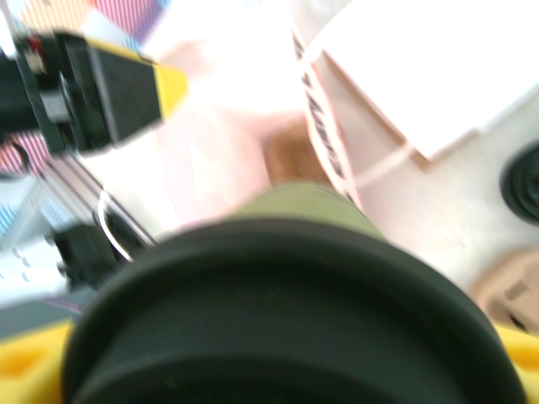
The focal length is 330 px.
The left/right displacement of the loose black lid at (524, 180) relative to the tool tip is 0.269m right.
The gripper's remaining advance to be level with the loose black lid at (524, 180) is 0.252m.
